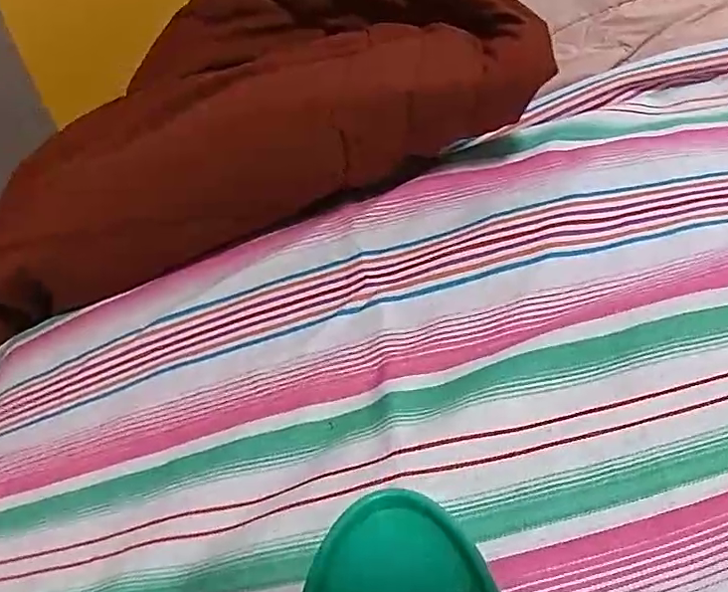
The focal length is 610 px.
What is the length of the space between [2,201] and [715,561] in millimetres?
420

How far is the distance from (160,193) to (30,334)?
0.123 m

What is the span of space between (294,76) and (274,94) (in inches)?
0.50

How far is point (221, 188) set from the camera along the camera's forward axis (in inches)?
10.49

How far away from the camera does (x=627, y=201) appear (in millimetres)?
235

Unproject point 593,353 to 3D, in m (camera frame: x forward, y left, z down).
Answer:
(0.185, -0.073, 0.016)

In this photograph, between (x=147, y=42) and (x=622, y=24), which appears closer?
(x=622, y=24)

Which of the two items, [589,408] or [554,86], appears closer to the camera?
[589,408]

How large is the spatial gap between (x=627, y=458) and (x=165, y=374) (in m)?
0.176

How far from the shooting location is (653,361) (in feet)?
0.579

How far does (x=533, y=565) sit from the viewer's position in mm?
142

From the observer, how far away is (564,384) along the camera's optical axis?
18.0 cm

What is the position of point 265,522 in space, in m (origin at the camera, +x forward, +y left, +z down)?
(0.175, 0.031, 0.068)

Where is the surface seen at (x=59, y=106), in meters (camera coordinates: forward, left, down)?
(0.733, 0.404, -0.283)

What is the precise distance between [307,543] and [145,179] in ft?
0.612

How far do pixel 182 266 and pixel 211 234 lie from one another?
0.024 meters

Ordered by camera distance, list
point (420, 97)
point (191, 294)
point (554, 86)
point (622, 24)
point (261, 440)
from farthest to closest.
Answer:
point (622, 24)
point (554, 86)
point (191, 294)
point (420, 97)
point (261, 440)

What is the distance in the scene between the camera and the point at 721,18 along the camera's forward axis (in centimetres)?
34.9

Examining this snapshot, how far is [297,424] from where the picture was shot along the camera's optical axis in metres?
0.199

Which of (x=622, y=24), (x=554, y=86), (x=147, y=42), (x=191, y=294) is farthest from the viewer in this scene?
(x=147, y=42)

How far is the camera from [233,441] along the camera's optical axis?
0.202m

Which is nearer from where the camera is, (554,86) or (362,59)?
(362,59)

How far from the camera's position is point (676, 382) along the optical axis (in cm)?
16.9
